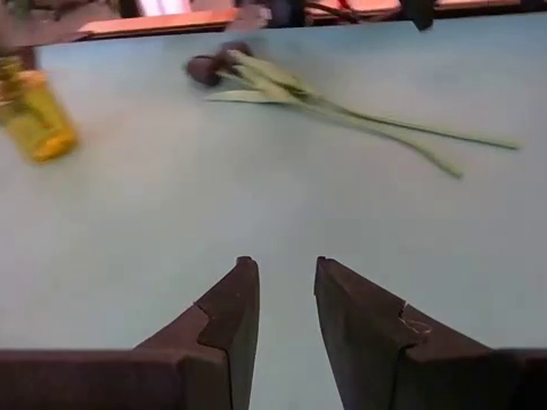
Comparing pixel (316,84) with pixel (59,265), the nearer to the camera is pixel (59,265).
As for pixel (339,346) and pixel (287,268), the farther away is pixel (287,268).
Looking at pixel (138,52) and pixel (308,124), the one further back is pixel (138,52).
